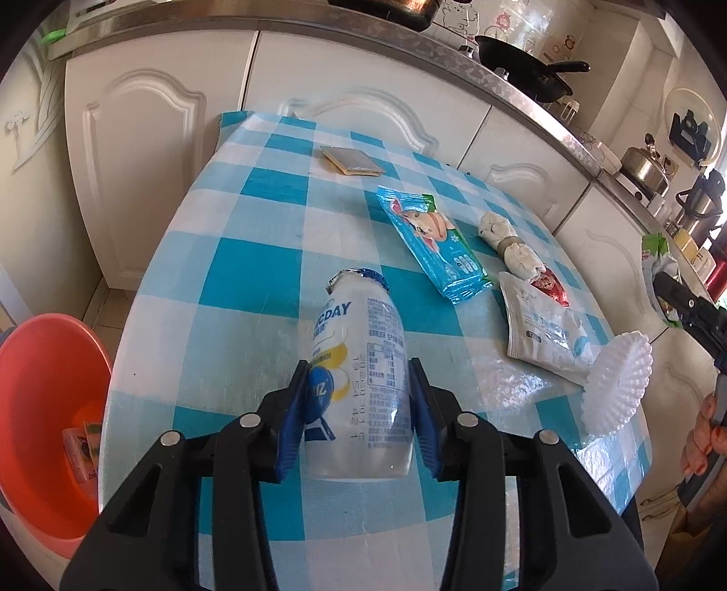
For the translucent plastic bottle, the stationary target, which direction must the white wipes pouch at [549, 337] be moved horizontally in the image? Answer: left
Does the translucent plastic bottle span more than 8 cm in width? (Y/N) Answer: N
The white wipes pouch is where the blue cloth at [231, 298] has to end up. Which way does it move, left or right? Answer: right
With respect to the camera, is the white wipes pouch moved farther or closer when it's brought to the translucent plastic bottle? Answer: closer
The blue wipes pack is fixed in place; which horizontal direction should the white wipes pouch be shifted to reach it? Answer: left
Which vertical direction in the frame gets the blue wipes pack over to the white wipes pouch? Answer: down
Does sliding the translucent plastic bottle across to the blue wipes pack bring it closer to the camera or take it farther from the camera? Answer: farther
